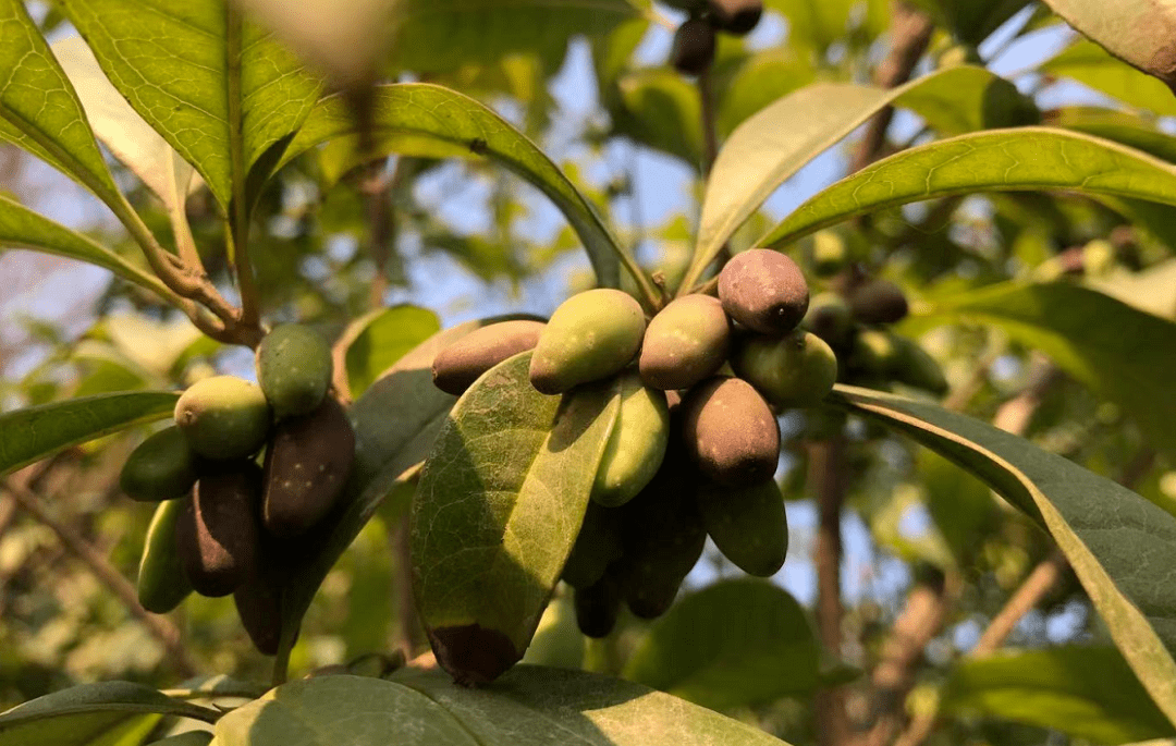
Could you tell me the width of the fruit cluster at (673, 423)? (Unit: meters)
about 0.048 m
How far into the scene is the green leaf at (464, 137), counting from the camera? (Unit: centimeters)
about 23.5 cm
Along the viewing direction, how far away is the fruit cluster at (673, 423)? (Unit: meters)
about 0.212 m
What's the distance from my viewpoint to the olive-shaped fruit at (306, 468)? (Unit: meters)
about 0.213 m
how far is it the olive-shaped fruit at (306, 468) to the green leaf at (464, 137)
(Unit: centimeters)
about 5.2 cm
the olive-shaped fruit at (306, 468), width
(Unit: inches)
about 0.4 in
